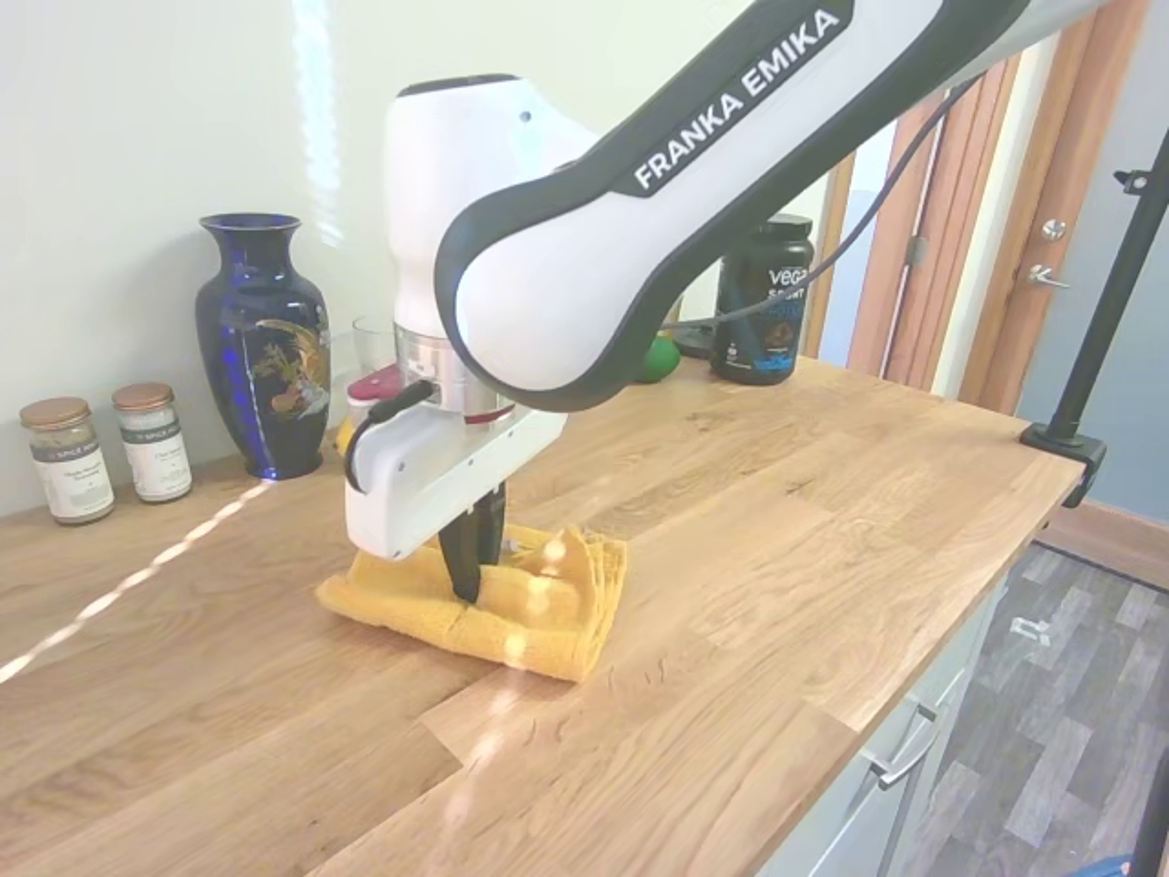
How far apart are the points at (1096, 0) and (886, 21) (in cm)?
10.0
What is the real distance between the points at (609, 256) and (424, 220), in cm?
14.4
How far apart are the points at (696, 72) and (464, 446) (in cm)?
26.8
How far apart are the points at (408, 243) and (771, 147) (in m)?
0.21
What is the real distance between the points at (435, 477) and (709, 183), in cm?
24.7
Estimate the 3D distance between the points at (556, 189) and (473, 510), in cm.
27.0
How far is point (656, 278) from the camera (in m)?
0.28
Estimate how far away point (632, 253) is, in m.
0.28
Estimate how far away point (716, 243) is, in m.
0.27
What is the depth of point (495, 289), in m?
0.29
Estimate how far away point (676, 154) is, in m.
0.26
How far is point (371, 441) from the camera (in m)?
0.39
